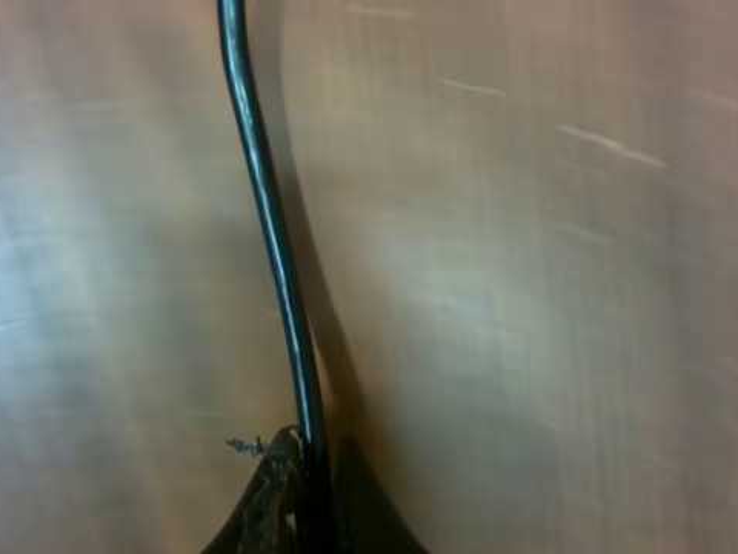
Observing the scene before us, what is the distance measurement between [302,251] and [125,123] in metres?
0.043

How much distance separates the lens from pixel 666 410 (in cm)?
11.7

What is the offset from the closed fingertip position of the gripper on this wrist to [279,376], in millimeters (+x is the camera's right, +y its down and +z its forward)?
(-11, -14, 8)

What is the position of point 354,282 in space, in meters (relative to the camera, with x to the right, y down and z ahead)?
(-0.003, 0.001, 0.104)

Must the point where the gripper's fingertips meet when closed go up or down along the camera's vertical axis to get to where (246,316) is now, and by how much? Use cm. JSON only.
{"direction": "up", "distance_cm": 2.6}

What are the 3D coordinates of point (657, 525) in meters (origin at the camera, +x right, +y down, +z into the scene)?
(0.065, 0.056, 0.118)

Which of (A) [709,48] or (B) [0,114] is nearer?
(B) [0,114]

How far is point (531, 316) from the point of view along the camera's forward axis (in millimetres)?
110

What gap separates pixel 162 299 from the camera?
0.321 feet

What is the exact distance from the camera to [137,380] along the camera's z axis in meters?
0.098

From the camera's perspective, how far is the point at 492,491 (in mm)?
111

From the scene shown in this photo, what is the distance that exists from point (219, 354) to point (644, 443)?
9.6 cm

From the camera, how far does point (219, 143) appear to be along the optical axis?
98mm

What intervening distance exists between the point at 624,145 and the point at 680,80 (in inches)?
0.74

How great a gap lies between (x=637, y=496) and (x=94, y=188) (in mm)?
135

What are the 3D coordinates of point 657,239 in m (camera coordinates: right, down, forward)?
(0.063, -0.008, 0.114)

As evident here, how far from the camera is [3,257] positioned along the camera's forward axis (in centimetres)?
9.2

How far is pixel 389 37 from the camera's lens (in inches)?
4.02

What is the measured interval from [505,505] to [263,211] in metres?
0.082

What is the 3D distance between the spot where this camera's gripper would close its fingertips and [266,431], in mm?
16

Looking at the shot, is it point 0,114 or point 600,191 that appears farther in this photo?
point 600,191

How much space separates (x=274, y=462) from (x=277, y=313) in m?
0.033

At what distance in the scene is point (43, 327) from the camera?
0.094m

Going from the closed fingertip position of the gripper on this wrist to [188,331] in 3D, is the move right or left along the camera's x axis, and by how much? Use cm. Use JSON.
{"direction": "left", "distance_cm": 2.9}
